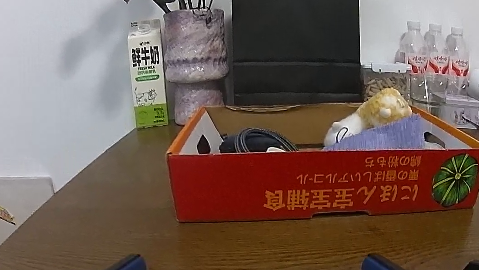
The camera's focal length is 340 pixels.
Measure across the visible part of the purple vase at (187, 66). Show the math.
Physical size ≈ 12.8 cm
Edges: (165, 68), (227, 63)
Size in pixels = √((227 - 165)² + (68 - 63)²) = 62 px
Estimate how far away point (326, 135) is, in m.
0.487
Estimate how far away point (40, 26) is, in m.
0.729
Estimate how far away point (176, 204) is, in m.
0.323
